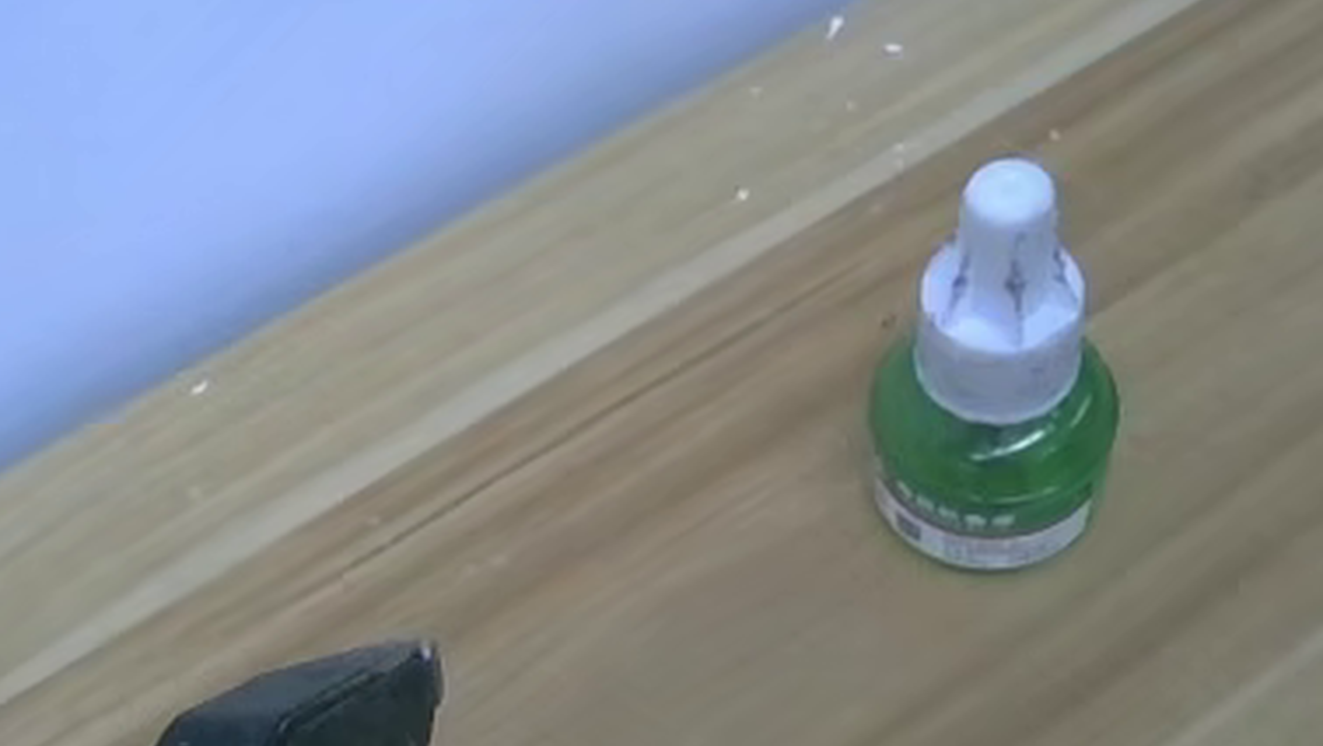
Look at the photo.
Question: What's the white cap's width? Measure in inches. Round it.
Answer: ~1 in.

